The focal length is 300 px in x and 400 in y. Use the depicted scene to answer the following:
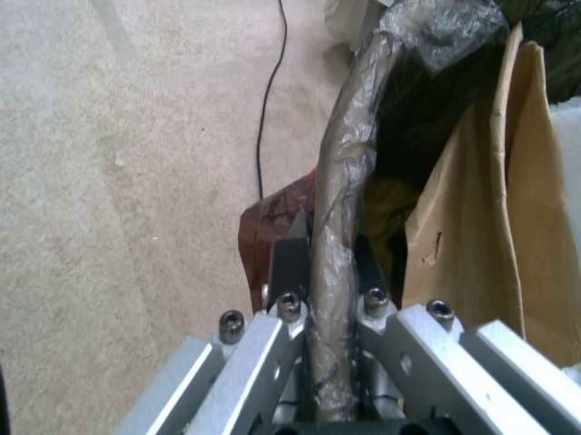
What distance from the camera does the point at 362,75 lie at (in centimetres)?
12.3

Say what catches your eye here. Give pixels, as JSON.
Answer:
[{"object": "tan paper bag", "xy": [520, 218]}]

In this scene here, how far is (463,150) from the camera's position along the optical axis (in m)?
0.162

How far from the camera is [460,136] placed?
16.1 centimetres

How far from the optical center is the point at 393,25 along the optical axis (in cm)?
12.9

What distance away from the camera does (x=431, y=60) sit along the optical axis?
13.3cm

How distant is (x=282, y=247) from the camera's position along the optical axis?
12.7cm

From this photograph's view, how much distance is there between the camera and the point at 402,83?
13.7cm

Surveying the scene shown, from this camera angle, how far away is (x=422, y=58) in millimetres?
131
